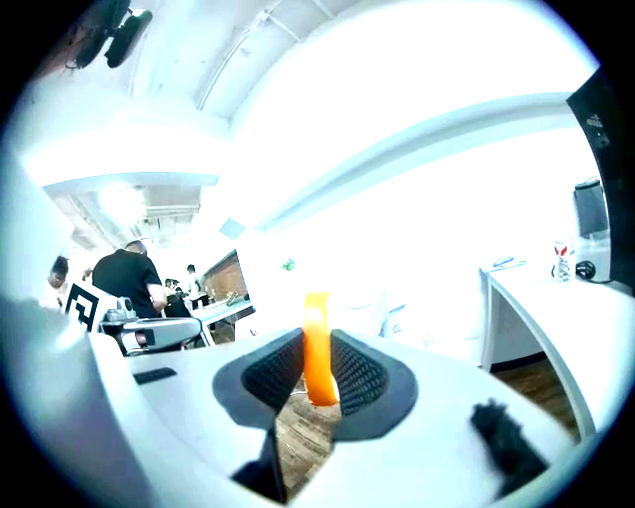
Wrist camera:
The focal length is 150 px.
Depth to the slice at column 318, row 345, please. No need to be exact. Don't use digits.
ten centimetres

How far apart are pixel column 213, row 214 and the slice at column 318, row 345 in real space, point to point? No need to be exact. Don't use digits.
two hundred eighty centimetres

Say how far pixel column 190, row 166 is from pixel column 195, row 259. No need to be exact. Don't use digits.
three hundred sixty-three centimetres

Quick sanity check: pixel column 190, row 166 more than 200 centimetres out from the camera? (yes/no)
no

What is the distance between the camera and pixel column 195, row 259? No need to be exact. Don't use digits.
three hundred seventy centimetres

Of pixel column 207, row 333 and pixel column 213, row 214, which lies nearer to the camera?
pixel column 207, row 333

